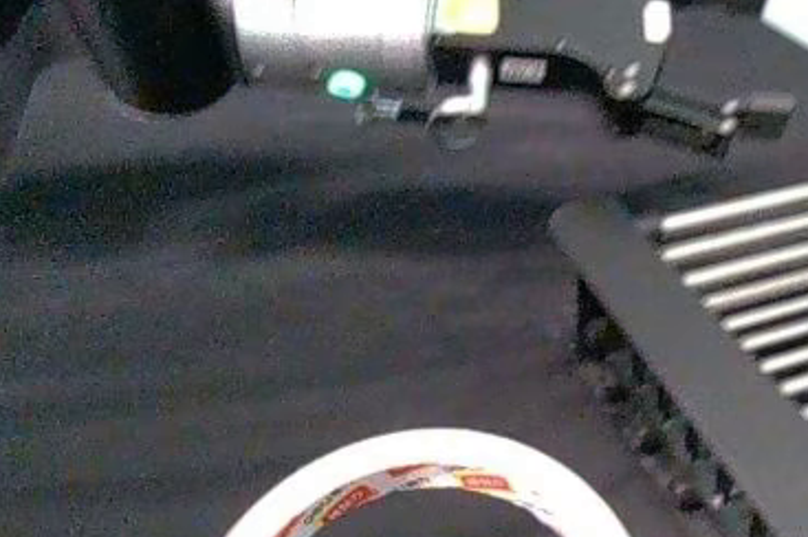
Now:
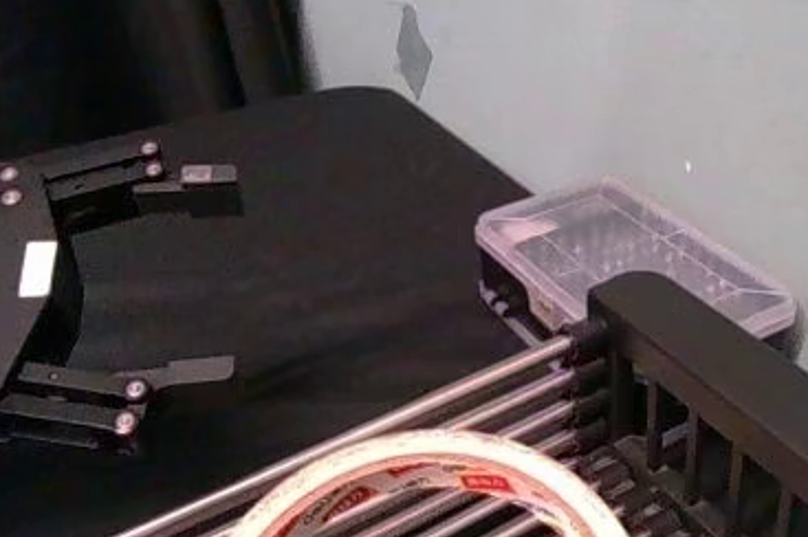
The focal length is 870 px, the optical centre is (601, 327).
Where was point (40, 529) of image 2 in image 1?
[536, 254]
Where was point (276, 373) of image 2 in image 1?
[684, 183]
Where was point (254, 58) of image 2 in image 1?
out of view
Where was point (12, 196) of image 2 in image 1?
out of view
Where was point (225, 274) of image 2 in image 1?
hidden
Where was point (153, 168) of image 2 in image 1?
out of view
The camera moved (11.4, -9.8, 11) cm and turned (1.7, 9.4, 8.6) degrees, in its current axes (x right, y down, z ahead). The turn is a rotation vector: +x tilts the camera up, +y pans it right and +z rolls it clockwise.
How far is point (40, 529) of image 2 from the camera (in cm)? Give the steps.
In image 1: (536, 254)
Lens distortion: small
Corrected for the turn = (536, 254) rotated by (-1.7, -9.4, -8.6) degrees = (382, 300)
Disparity in x = 382 - 40 = 342 px
Pixels from centre = 382 - 601 = -219 px
Depth = (focal length * move right - pixels from centre * move ahead) / disparity = (870 * 11.4 - (-219) * 11) / 342 = (9918 - (-2409)) / 342 = 12327 / 342 = 36.0 cm
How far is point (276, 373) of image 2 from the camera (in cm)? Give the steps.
In image 1: (684, 183)
Lens distortion: small
Corrected for the turn = (684, 183) rotated by (-1.7, -9.4, -8.6) degrees = (521, 209)
Disparity in x = 521 - 276 = 245 px
Pixels from centre = 521 - 601 = -80 px
Depth = (focal length * move right - pixels from centre * move ahead) / disparity = (870 * 11.4 - (-80) * 11) / 245 = (9918 - (-880)) / 245 = 10798 / 245 = 44.1 cm
